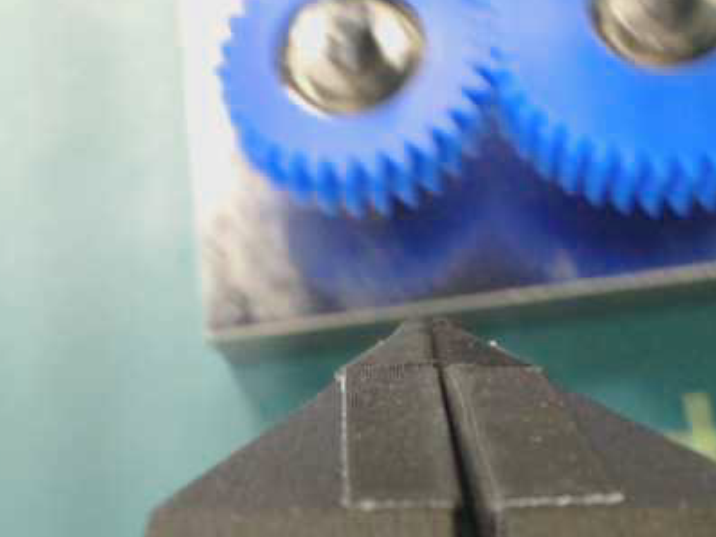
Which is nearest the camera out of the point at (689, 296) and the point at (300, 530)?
point at (300, 530)
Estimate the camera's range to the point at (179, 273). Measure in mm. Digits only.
313
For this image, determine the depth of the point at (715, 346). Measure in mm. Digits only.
292
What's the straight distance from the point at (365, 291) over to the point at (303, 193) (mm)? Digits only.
33
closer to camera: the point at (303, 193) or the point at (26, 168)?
point at (303, 193)
